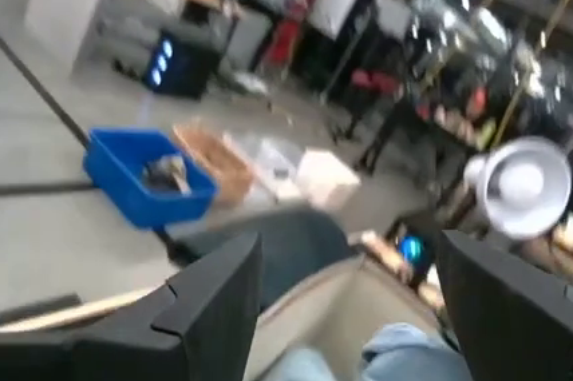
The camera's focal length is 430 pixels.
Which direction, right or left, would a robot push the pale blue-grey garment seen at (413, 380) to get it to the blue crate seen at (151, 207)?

left

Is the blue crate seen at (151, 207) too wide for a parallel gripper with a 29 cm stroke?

yes

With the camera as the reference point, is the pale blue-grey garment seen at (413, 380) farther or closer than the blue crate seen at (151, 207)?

closer

